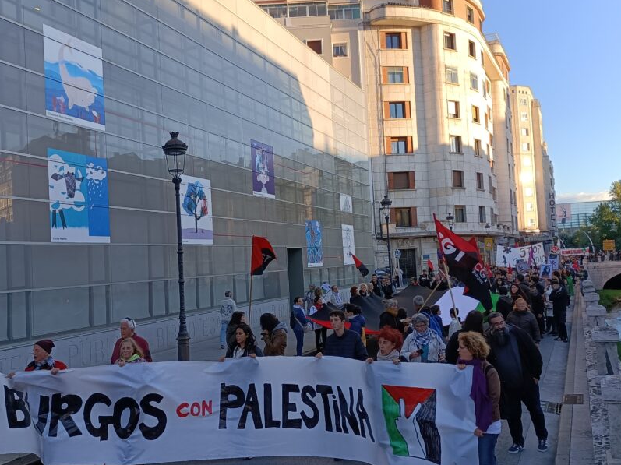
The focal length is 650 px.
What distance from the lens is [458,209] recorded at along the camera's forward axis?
57.3 meters

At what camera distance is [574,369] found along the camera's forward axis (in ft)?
45.6

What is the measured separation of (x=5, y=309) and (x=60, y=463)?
804cm

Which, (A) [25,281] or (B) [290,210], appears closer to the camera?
(A) [25,281]

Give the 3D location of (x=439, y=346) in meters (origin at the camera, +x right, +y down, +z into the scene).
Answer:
(1.78, 1.58, 8.99)

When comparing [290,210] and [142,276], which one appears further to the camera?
[290,210]

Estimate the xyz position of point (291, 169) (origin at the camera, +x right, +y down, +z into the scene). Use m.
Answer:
(-0.93, -3.14, 32.13)

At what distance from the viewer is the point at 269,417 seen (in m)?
7.67

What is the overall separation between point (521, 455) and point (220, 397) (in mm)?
3755

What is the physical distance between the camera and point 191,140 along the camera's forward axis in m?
22.9

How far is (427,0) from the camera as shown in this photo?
58.2 metres

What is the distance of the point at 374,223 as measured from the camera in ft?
178

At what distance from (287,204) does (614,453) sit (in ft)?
85.1

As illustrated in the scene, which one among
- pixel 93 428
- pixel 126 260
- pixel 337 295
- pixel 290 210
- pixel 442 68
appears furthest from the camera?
pixel 442 68

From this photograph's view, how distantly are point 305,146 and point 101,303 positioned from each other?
18213 millimetres

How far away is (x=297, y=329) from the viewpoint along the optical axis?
56.9 feet

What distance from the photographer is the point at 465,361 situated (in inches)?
251

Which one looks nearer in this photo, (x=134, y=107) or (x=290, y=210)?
(x=134, y=107)

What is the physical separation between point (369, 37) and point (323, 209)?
25.9 metres

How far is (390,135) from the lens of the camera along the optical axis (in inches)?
2239

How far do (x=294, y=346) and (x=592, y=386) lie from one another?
35.7ft

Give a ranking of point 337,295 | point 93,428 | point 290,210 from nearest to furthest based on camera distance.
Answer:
point 93,428 → point 337,295 → point 290,210

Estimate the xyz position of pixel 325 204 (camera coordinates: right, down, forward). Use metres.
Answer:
(0.84, -1.59, 36.46)
